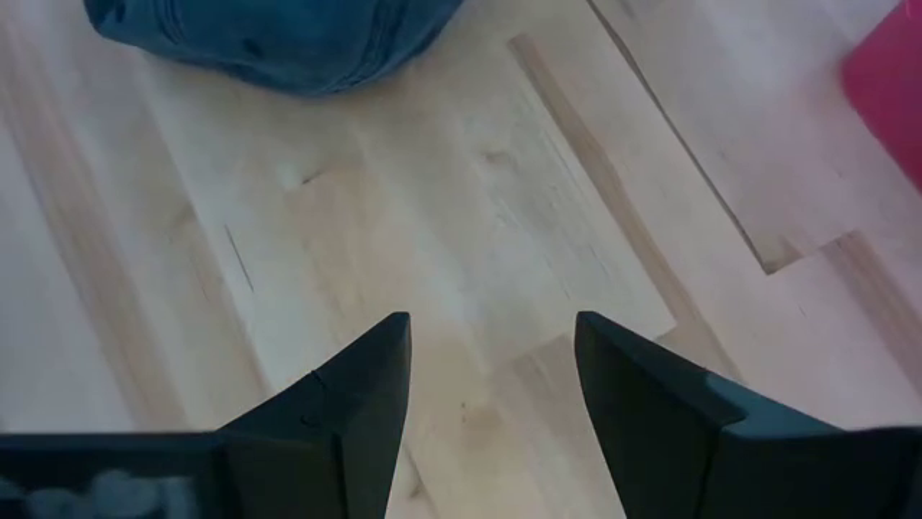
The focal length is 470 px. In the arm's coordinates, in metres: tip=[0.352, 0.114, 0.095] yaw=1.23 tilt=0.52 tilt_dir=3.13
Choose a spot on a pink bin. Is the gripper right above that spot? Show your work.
Pink bin: pixel (882, 69)
Going straight down, the gripper lands at: (525, 332)
Error right in the picture ≈ 0.144 m
Error up in the picture ≈ 0.104 m
Picture right, in the arm's axes = (cos(yaw), sin(yaw)) = (cos(1.23), sin(1.23)) = (0.334, 0.942)
Picture up, in the arm's axes = (-sin(yaw), cos(yaw)) = (-0.942, 0.334)
Move = error right × picture right + error up × picture up = 0.144 × (0.334, 0.942) + 0.104 × (-0.942, 0.334) = (-0.050, 0.170) m
Goal = tip + move = (0.352, 0.114) + (-0.050, 0.170) = (0.302, 0.284) m
Length of the move = √((-0.050)² + 0.170²) = 0.177 m
Lined up (within 0.02 m)? 0.177 ≥ 0.02, so no
